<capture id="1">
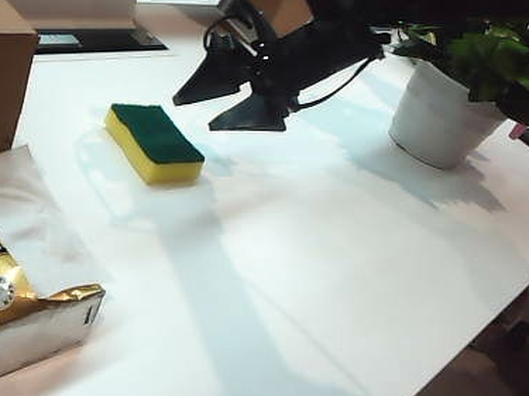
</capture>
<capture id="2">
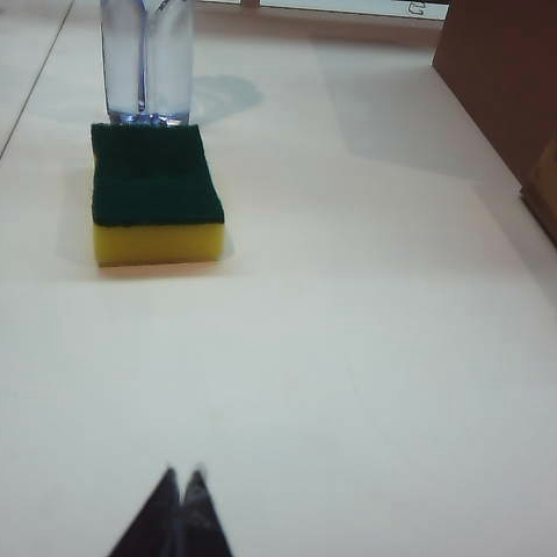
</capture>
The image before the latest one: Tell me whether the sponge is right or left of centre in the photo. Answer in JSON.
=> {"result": "left"}
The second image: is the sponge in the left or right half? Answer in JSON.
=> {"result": "left"}
